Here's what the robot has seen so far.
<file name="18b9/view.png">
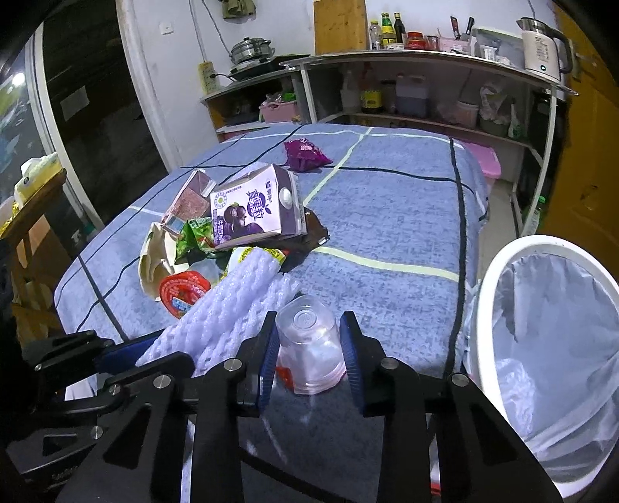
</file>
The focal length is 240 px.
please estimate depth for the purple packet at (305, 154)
28.6 centimeters

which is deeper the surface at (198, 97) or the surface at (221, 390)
the surface at (198, 97)

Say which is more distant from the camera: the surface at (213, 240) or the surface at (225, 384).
the surface at (213, 240)

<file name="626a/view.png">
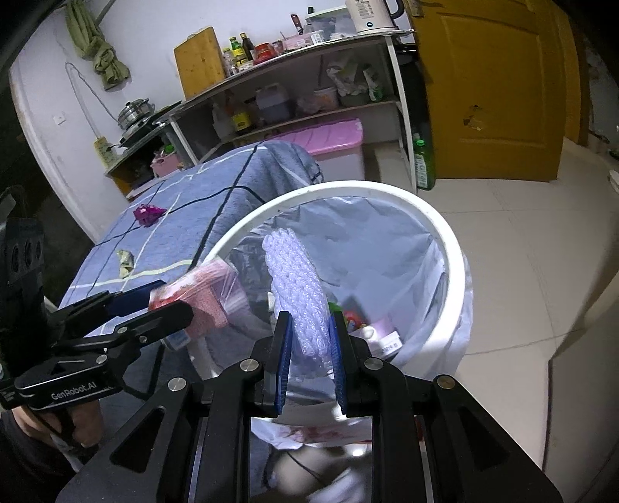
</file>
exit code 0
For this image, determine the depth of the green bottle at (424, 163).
87.3 centimeters

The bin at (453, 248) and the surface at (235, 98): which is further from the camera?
the surface at (235, 98)

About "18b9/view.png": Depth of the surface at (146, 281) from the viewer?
17.7 centimeters

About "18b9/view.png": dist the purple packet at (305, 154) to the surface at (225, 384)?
28.2 centimeters

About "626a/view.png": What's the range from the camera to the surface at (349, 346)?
9.1 centimeters

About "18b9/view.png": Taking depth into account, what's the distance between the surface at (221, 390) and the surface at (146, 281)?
16.4 centimeters

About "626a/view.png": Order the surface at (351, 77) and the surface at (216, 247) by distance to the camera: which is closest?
the surface at (216, 247)

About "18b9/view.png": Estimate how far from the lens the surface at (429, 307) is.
13.7 centimeters

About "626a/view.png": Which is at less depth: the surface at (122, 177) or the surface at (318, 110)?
the surface at (318, 110)

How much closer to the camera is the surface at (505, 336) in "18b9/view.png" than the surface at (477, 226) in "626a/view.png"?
55.7 centimeters

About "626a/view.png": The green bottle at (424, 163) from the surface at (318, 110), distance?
56.0 centimeters

